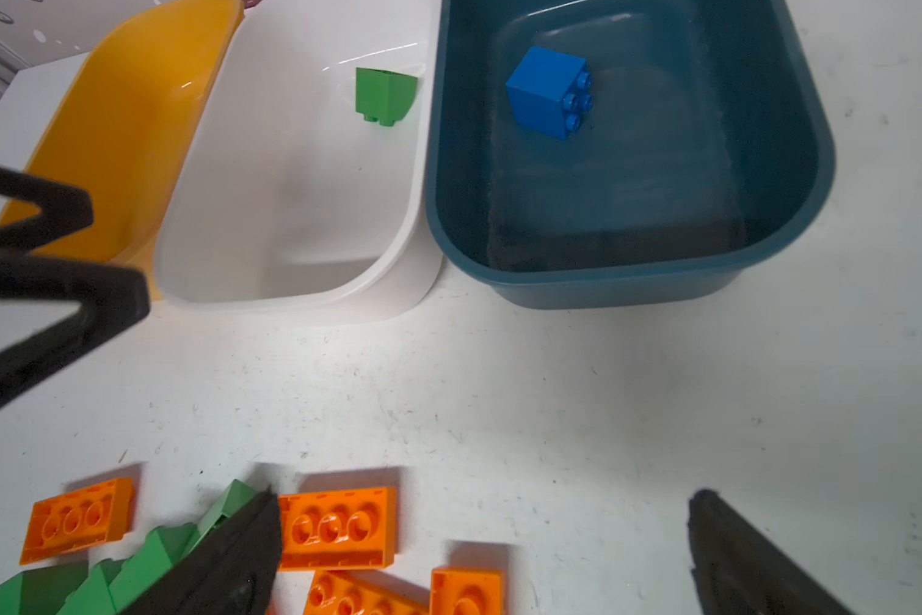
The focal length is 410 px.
If the small blue lego @ (550, 81) got shoved toward the orange brick @ (82, 519), would it move to the right from the camera's view?

no

Would pushing the small blue lego @ (550, 81) toward the gripper mean moving it rightward in the camera's view?

no

To close the horizontal gap between the orange brick @ (82, 519) and the gripper by moving only the orange brick @ (82, 519), should it be shifted left or right?

right

